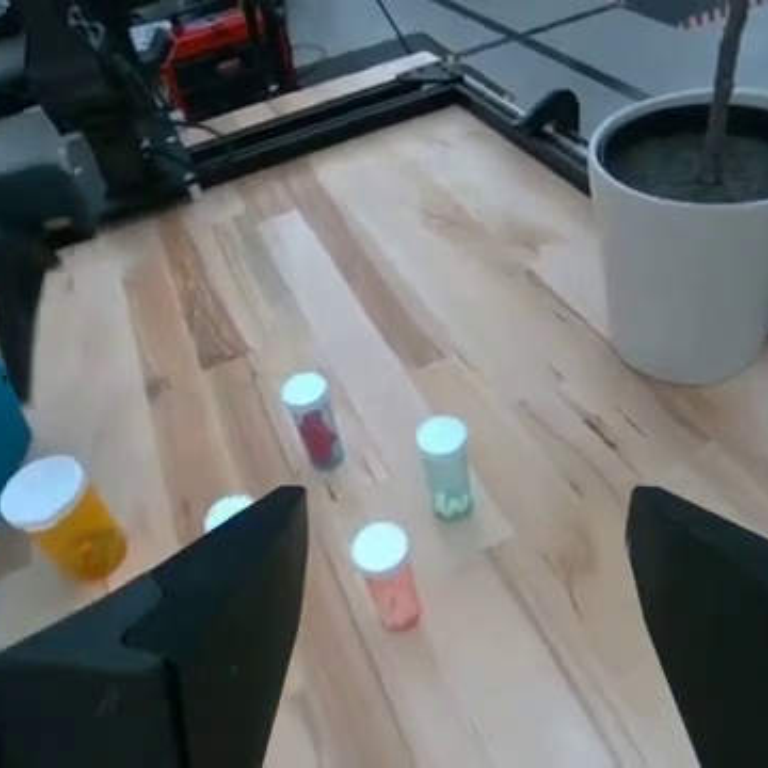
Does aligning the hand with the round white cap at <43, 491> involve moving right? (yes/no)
no
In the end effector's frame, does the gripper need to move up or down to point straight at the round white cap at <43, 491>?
down
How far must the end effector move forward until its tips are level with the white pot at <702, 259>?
10.4 in
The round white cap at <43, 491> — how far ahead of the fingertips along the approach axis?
9.0 in
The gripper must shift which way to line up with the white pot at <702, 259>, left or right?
right
